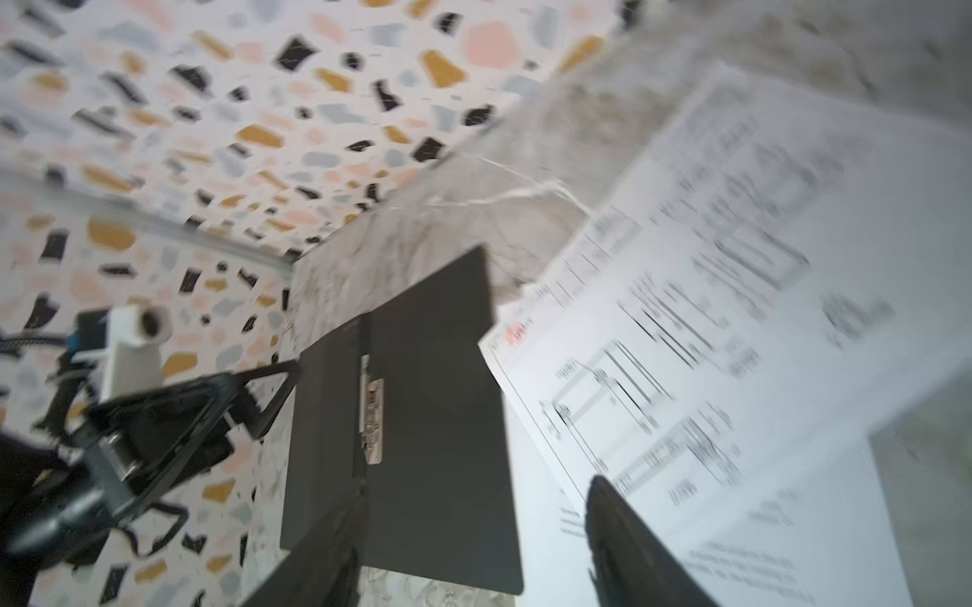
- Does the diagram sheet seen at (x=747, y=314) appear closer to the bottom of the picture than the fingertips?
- no
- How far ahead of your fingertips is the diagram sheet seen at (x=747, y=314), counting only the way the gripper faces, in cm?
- 12.5 centimeters
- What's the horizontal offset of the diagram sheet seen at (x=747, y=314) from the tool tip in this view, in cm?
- 17.3 centimeters to the right
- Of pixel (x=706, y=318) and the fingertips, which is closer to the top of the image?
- pixel (x=706, y=318)
